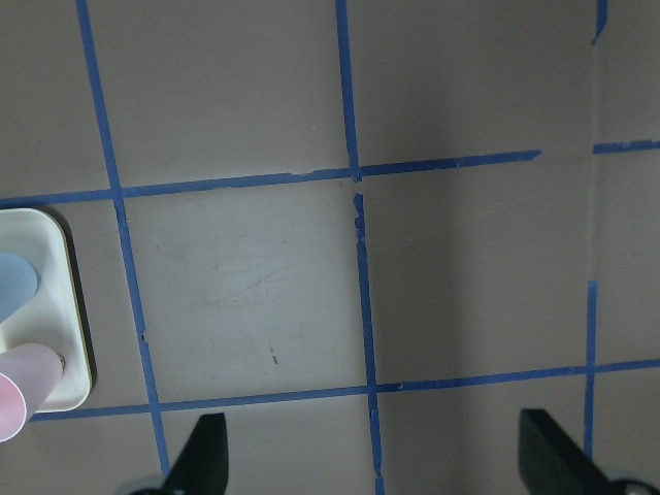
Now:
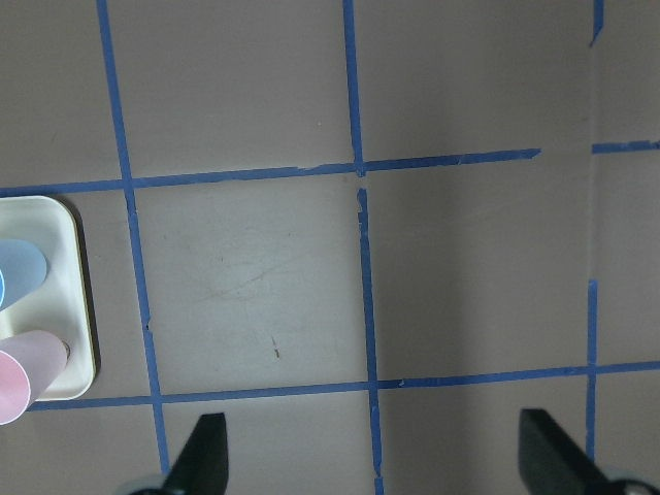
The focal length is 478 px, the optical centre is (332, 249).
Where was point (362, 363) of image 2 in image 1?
[361, 368]
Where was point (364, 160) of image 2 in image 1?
[360, 165]
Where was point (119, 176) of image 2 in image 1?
[107, 186]
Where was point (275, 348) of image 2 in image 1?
[273, 354]
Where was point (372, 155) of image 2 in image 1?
[368, 159]
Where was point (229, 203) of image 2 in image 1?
[222, 211]
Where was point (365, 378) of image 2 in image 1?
[364, 383]
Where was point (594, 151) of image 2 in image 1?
[595, 151]
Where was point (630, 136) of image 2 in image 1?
[632, 136]
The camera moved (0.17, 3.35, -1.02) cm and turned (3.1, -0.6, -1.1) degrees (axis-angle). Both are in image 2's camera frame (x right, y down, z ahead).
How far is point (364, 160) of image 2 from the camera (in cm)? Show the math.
Match in image 1: (360, 165)
Lens distortion: small
Corrected for the turn = (360, 165) rotated by (-3.1, 0.6, 1.1) degrees = (366, 192)
Disparity in y = 192 − 160 = 32 px
Pixels from centre = 192 − 249 = -57 px
Depth = (focal length × move down − pixels from centre × move ahead) / disparity = (478 × 3.35 − (-57) × (-1.02)) / 32 = (1601.3 − 58.14) / 32 = 1543.16 / 32 = 48.2 cm
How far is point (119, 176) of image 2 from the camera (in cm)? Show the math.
Match in image 1: (107, 186)
Lens distortion: small
Corrected for the turn = (107, 186) rotated by (-3.1, 0.6, 1.1) degrees = (115, 208)
Disparity in y = 208 − 176 = 32 px
Pixels from centre = 208 − 249 = -41 px
Depth = (focal length × move down − pixels from centre × move ahead) / disparity = (478 × 3.35 − (-41) × (-1.02)) / 32 = (1601.3 − 41.82) / 32 = 1559.48 / 32 = 48.7 cm
